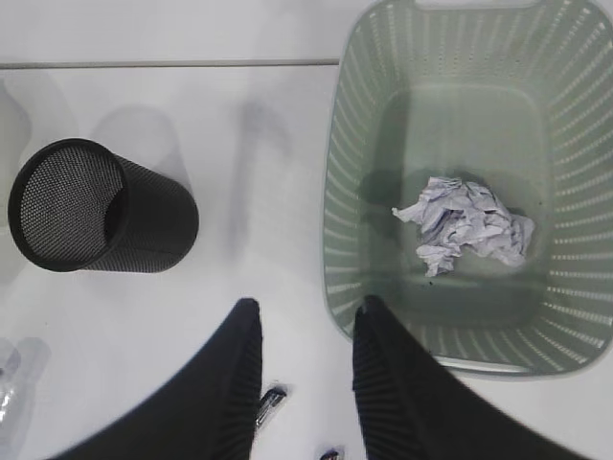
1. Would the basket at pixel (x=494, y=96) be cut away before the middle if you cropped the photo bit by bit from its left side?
no
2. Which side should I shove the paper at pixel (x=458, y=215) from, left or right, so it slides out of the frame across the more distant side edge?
right
